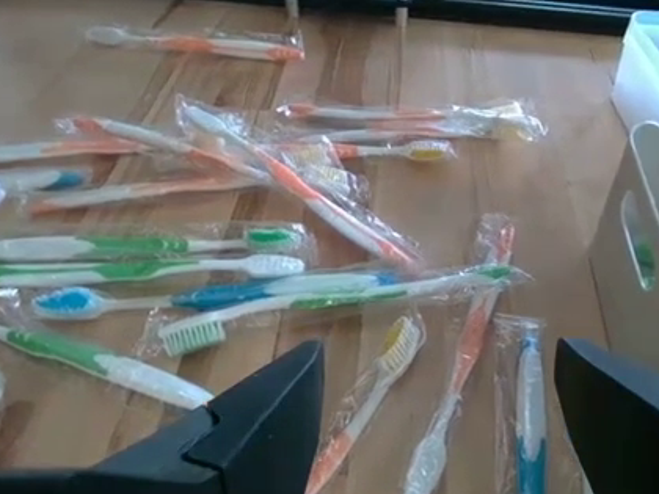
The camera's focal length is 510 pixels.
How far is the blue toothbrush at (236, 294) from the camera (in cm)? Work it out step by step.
Actual size: about 16.7 cm
Edges: (32, 305), (367, 287)
Apparent size = sqrt((367 - 32)^2 + (305 - 287)^2) = 335 px
Distance = focal length * actual size / apparent size = 510 * 16.7 / 335 = 25.4 cm
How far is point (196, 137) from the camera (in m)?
0.327
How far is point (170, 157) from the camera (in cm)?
33.2
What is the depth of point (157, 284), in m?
0.273
